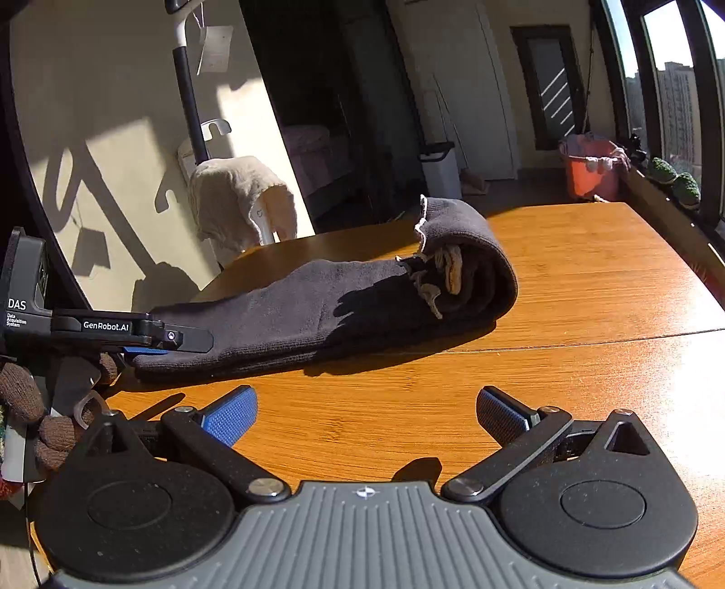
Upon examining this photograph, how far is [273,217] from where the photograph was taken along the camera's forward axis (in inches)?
25.10

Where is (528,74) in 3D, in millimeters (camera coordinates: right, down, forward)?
(1138, -1644, 1749)

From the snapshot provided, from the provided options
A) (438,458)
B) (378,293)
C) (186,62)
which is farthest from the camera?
(186,62)

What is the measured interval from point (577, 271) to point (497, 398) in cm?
20.5

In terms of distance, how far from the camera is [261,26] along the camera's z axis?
125.5cm

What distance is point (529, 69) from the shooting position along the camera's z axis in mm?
1716

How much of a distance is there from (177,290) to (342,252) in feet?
1.666

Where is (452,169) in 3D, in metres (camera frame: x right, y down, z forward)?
(0.555, -0.893, 1.999)

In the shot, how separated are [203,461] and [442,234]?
17.8 centimetres

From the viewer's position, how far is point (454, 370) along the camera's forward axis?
206 millimetres

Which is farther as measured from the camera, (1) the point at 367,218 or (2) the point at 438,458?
(1) the point at 367,218

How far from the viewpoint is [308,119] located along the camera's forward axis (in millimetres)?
1894

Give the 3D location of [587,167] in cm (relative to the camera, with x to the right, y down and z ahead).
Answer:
(122.7, -78.0, 145.5)

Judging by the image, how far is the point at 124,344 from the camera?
0.571ft

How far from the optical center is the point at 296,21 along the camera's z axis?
1.301 m

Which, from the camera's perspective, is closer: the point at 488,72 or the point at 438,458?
the point at 438,458

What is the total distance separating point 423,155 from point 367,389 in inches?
80.26

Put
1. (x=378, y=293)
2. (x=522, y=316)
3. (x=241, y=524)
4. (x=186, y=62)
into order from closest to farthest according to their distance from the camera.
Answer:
(x=241, y=524), (x=522, y=316), (x=378, y=293), (x=186, y=62)

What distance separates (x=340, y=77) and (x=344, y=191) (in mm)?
1008

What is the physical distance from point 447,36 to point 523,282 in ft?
8.070

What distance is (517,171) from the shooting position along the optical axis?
2.193 meters

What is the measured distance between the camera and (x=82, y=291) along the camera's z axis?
0.493 metres

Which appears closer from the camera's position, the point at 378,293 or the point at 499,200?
the point at 378,293
